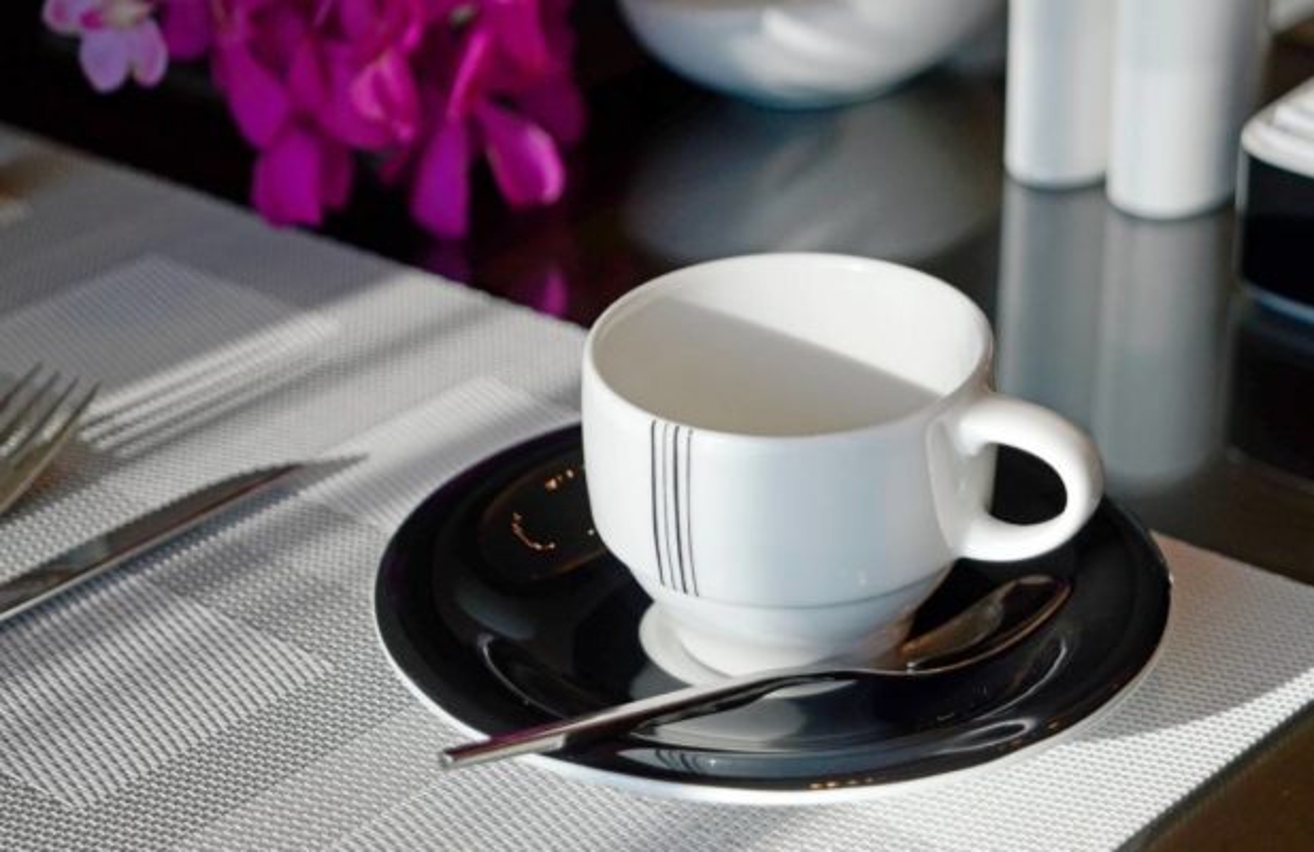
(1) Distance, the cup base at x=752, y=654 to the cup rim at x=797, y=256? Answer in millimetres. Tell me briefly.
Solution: About 87 mm apart.
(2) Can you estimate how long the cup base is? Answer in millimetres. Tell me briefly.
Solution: Approximately 51 mm.
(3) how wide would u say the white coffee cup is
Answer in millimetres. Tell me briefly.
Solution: About 101 mm across.
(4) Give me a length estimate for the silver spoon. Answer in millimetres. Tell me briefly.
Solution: around 128 mm
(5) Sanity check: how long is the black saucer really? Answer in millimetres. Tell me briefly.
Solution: close to 152 mm
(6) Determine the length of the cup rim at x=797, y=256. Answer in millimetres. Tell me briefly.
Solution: I make the cup rim at x=797, y=256 about 80 mm.
